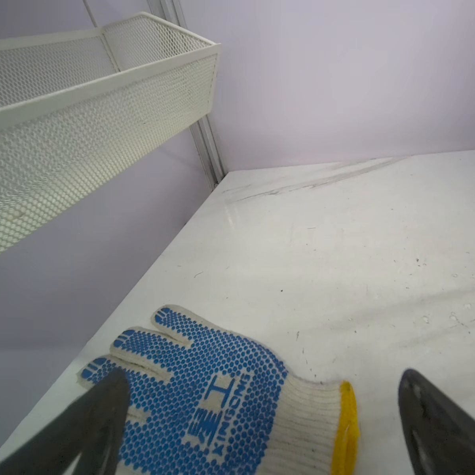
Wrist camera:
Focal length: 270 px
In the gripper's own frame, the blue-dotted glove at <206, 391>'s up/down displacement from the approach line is 9.3 centimeters down.
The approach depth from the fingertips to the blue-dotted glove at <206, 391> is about 6.3 centimeters.
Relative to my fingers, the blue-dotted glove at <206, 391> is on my left.
